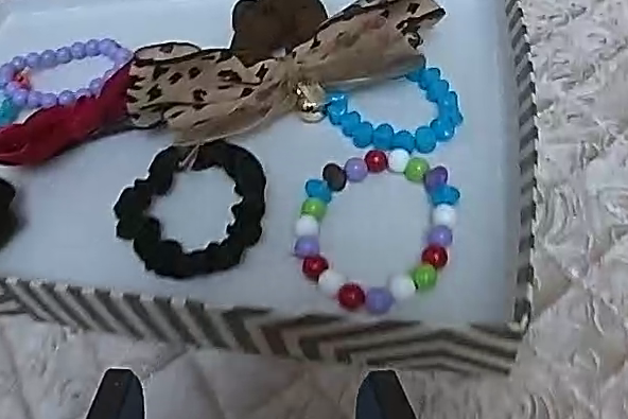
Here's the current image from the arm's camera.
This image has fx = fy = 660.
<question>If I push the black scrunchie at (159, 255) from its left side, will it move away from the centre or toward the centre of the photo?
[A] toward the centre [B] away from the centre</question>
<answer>[A]</answer>
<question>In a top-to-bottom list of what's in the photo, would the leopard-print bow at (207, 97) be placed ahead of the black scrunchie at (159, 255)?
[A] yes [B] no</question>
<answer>[A]</answer>
